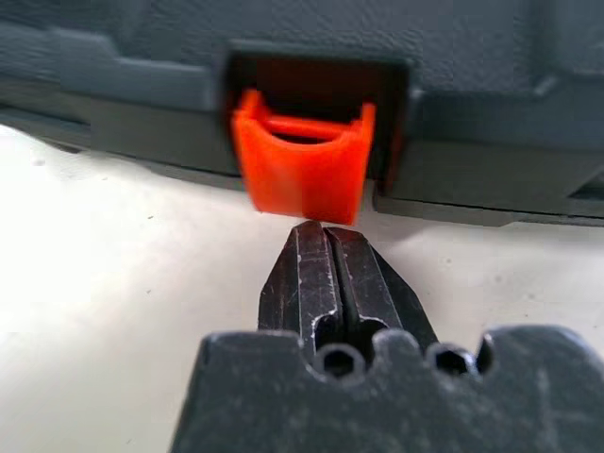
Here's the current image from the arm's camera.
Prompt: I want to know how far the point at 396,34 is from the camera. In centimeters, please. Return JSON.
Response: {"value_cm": 6.1}

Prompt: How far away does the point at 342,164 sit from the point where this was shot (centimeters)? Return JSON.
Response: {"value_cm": 6.9}

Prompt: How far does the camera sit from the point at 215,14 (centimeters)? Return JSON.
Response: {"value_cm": 6.5}

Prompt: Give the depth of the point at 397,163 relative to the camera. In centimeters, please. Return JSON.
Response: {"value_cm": 7.5}

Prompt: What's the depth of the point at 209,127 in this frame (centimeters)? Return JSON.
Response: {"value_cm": 7.1}

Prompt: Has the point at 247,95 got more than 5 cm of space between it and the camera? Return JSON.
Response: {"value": true}

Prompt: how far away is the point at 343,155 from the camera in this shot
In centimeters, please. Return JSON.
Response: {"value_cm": 6.6}

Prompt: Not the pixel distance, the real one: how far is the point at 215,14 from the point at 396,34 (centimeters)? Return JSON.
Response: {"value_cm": 3.1}

